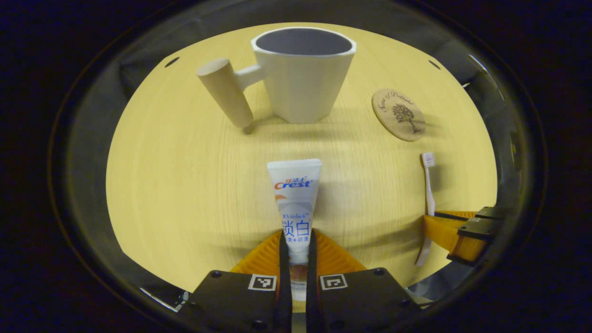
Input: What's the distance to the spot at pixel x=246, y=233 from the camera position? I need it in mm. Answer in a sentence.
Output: From where the picture was taken, the spot at pixel x=246, y=233 is about 149 millimetres away.
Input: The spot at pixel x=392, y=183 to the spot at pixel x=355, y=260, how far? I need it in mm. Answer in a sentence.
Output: The actual distance between the spot at pixel x=392, y=183 and the spot at pixel x=355, y=260 is close to 122 millimetres.
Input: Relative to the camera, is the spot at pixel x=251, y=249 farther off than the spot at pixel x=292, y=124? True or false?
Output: False
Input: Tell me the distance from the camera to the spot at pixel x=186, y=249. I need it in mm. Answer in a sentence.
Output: In camera coordinates, the spot at pixel x=186, y=249 has a depth of 140 millimetres.
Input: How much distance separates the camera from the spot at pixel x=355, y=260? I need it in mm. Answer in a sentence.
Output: The spot at pixel x=355, y=260 has a depth from the camera of 83 millimetres.
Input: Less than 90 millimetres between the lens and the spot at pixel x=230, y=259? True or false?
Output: False
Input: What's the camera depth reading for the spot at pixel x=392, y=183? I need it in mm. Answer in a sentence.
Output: Seen from the camera, the spot at pixel x=392, y=183 lies at a depth of 162 millimetres.
